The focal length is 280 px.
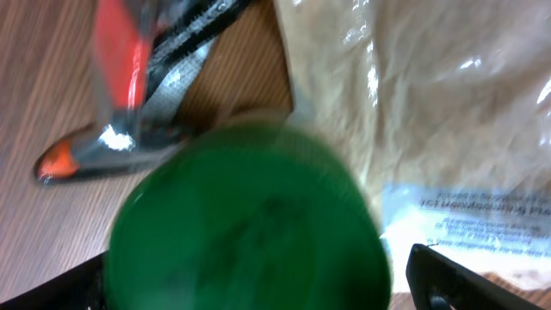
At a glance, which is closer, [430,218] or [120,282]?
[120,282]

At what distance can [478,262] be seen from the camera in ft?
0.464

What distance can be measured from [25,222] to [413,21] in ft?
0.757

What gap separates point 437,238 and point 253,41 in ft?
0.426

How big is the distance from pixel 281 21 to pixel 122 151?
102 mm

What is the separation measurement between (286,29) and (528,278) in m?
0.180

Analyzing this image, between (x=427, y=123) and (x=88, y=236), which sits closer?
(x=427, y=123)

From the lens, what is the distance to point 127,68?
0.434ft

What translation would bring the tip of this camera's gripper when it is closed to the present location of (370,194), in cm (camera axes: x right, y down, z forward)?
(4.8, -1.5, 4.3)

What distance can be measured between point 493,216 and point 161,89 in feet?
0.567

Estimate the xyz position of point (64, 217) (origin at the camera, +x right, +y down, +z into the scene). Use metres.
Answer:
(-0.119, 0.036, 0.158)

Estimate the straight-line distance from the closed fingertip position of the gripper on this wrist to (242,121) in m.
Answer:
0.065

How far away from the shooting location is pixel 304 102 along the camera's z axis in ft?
0.438

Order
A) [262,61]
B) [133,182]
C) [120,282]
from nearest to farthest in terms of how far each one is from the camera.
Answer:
1. [120,282]
2. [262,61]
3. [133,182]

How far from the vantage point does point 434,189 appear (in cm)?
13.3

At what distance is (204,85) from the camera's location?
13.4 centimetres

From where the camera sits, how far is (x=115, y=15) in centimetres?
12.7

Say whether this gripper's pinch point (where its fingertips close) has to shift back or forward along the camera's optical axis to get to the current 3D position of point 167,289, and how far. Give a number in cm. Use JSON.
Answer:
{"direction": "back", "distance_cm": 2.0}

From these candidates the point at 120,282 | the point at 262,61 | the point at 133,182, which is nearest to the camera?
the point at 120,282

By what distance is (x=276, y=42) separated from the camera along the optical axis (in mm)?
127

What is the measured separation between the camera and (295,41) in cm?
12.7

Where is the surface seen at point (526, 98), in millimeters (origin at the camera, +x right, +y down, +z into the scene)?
(115, -25, 125)

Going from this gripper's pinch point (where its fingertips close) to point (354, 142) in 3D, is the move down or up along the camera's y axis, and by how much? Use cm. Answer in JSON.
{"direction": "up", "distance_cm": 4.1}

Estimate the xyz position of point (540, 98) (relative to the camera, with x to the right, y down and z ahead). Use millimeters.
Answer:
(116, -24, 120)

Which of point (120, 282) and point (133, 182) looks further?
point (133, 182)

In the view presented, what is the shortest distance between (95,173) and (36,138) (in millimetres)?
36

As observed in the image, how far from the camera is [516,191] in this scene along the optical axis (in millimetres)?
135
